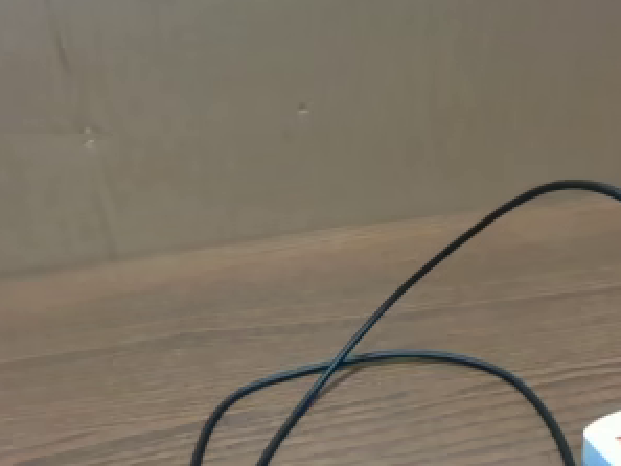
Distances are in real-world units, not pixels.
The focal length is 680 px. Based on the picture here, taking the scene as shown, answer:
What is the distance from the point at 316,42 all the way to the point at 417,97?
9.9 cm

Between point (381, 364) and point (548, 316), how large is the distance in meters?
0.121

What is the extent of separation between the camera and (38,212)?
0.625 metres

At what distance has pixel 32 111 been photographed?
0.592 metres

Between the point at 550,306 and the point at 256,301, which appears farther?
the point at 256,301

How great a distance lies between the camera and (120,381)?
45.5 centimetres

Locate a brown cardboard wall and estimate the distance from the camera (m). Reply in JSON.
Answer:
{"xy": [274, 72], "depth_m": 0.586}

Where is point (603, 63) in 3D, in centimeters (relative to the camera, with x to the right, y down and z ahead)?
(25.4, -14.7, 59.2)

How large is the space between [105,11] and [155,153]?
12.5 centimetres

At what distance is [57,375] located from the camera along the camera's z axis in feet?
1.545

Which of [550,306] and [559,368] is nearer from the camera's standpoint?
[559,368]

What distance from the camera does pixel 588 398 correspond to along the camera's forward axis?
377 millimetres

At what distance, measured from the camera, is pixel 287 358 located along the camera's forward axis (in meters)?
0.451

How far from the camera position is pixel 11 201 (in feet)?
2.037

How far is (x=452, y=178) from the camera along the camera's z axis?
0.627 m

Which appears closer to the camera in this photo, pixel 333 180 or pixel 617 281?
pixel 617 281

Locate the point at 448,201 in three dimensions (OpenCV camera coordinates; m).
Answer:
(0.129, -0.029, 0.635)

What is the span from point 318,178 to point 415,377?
0.255 meters
